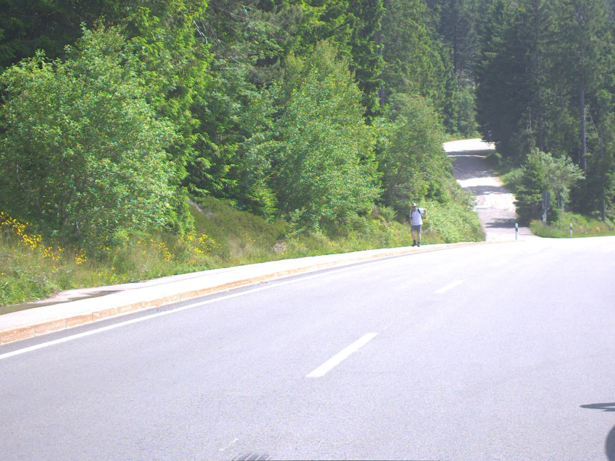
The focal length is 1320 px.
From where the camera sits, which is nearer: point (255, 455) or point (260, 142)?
point (255, 455)

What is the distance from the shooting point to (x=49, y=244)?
24671 millimetres

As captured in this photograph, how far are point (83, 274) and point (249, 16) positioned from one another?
26.6m

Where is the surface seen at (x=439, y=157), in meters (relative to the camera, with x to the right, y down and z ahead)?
(6.68, -3.67, 66.39)

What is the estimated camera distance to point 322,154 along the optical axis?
47379 millimetres

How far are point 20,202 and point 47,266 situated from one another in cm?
466

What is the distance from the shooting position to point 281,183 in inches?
1977

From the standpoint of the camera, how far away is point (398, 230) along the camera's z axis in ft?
187

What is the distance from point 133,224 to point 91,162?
12.1ft

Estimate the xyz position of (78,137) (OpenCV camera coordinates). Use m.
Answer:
(-4.59, -1.85, 26.45)

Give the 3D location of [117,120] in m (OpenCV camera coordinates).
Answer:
(-4.01, -2.31, 27.77)

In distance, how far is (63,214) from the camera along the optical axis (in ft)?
92.6

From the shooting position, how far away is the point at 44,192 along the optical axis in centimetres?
2659

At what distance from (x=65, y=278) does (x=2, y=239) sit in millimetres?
1510

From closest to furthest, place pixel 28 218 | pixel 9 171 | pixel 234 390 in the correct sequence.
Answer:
pixel 234 390, pixel 28 218, pixel 9 171

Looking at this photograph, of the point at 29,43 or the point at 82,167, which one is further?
the point at 29,43

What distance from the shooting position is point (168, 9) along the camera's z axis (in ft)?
113

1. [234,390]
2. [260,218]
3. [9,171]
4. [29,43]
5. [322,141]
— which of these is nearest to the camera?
[234,390]

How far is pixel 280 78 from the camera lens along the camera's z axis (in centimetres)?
4813

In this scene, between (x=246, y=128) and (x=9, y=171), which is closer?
(x=9, y=171)

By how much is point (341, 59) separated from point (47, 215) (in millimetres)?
25590

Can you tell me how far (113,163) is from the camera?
85.8 ft

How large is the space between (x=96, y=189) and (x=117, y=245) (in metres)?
1.35
